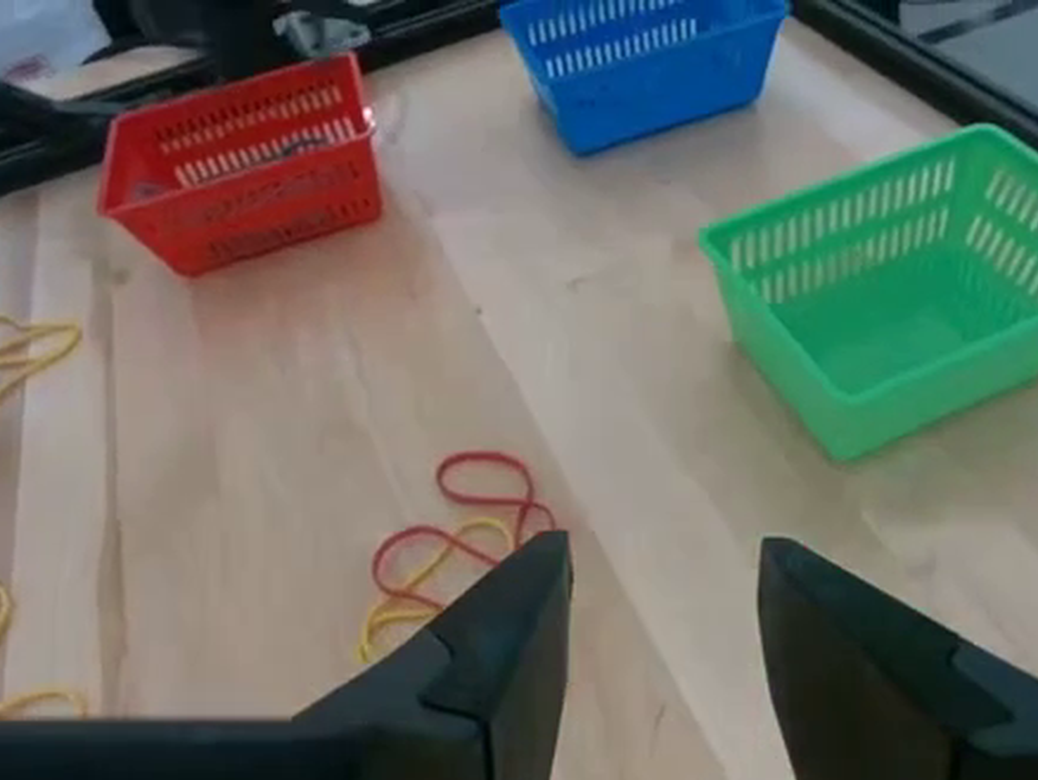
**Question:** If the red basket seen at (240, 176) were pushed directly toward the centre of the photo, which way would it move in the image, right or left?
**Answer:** Right.

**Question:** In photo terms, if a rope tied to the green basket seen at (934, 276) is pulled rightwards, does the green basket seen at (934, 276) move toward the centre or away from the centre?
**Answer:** Away from the centre.

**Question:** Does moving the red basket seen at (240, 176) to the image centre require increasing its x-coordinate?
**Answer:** Yes.

